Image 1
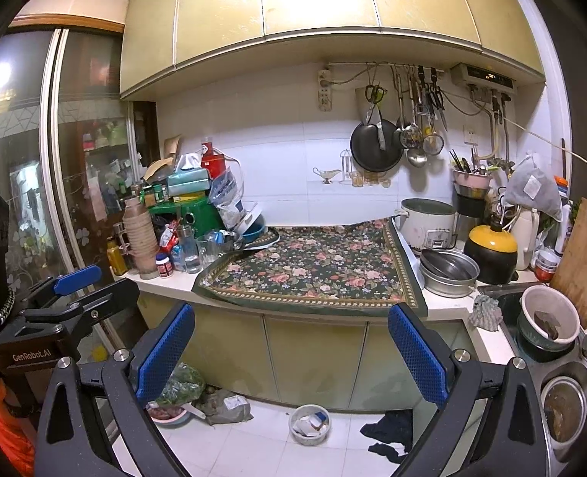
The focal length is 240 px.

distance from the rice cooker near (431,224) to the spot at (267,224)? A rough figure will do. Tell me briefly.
About 79 cm apart.

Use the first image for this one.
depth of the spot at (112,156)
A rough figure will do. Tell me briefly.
Maybe 89 cm.

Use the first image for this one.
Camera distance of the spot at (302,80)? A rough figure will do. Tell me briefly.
Depth: 89 cm.

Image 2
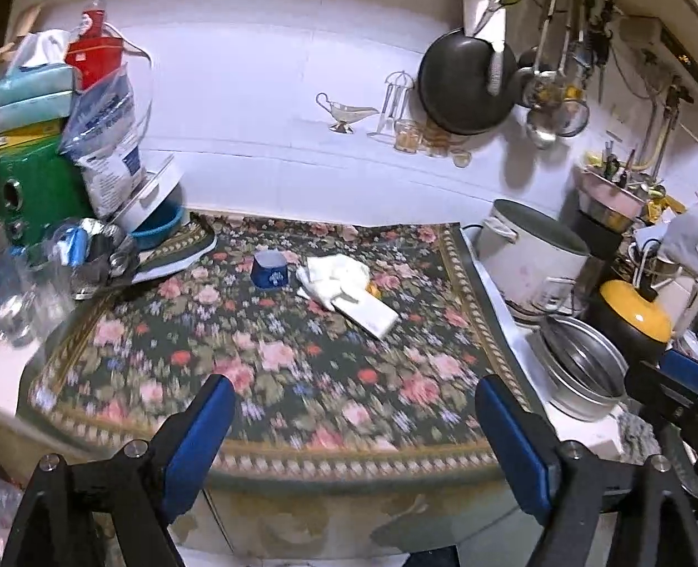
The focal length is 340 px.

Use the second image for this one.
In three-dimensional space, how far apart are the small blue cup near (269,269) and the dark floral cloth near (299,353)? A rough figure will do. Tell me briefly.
approx 17 cm

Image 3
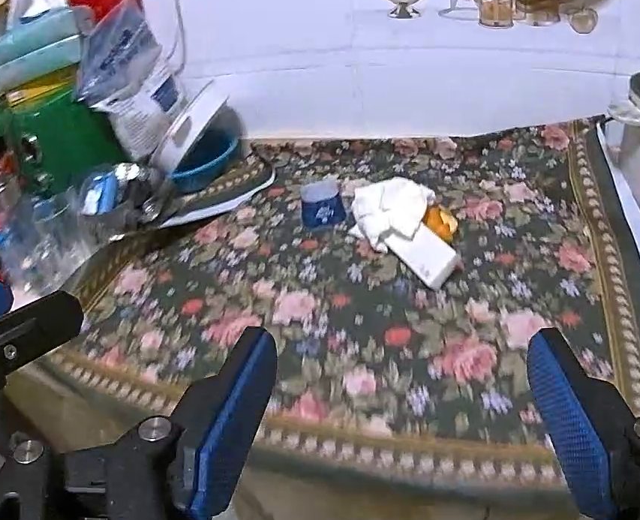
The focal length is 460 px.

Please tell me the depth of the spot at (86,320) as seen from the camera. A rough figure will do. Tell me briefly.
Roughly 57 cm.

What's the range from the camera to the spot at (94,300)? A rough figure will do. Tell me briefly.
Estimated at 59 cm.

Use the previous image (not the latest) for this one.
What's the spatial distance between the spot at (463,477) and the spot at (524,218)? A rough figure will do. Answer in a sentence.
They're about 53 cm apart.

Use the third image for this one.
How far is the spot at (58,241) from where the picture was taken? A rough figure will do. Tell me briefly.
58 cm from the camera.

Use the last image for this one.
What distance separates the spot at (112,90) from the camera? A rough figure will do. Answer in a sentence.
I'd say 66 cm.

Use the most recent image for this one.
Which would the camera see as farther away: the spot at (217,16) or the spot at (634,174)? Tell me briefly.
Probably the spot at (217,16).

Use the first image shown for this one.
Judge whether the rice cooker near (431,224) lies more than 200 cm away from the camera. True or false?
false

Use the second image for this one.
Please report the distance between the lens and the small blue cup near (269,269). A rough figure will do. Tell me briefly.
57 cm or so.

